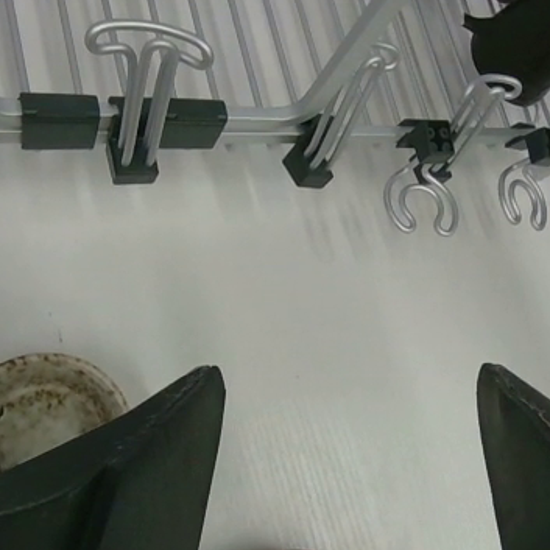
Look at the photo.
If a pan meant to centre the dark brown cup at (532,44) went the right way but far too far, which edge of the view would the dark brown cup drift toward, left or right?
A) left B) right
A) left

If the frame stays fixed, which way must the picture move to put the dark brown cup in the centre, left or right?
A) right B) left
B) left

